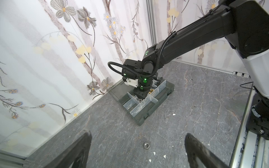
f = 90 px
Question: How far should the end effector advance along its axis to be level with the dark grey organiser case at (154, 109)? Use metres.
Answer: 0.327 metres

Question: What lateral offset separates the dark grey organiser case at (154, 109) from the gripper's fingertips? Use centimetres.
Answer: 9.4 centimetres to the right

